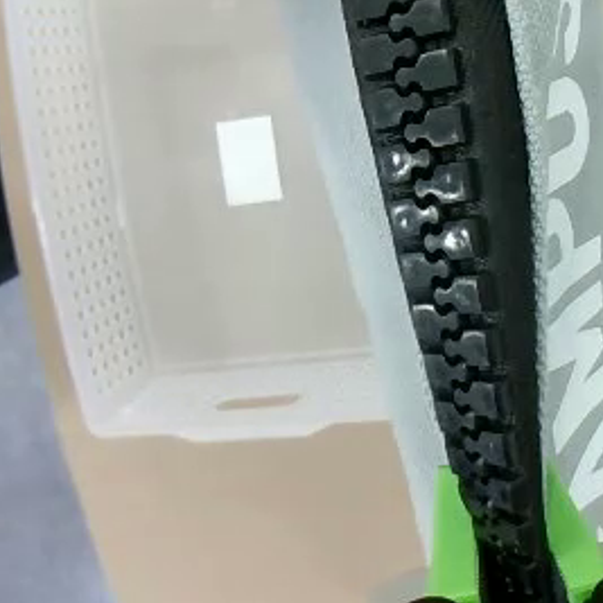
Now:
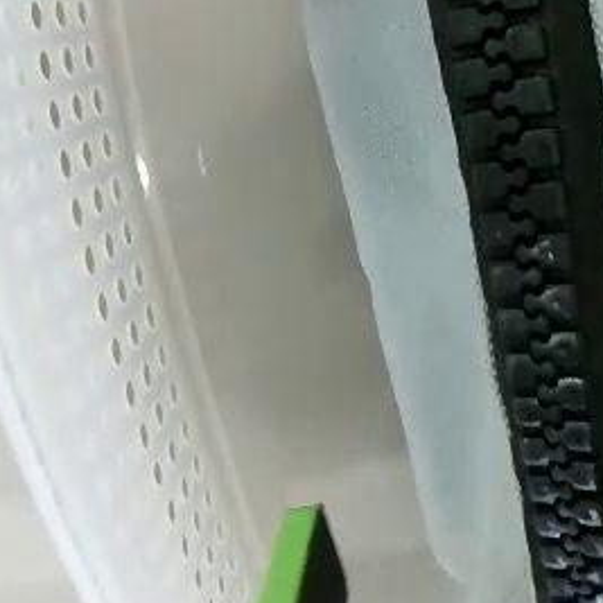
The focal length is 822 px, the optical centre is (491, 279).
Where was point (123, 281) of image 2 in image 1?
hidden
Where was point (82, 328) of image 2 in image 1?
hidden
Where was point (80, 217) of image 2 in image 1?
hidden
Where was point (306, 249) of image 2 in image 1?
hidden
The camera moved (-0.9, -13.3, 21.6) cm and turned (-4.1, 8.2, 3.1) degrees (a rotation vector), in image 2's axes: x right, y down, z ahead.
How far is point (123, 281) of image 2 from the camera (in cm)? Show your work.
Same point in image 1: hidden, so can't triangulate
Depth ≈ 19.9 cm
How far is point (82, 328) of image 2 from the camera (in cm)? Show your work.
Same point in image 1: hidden, so can't triangulate
Depth ≈ 17.7 cm
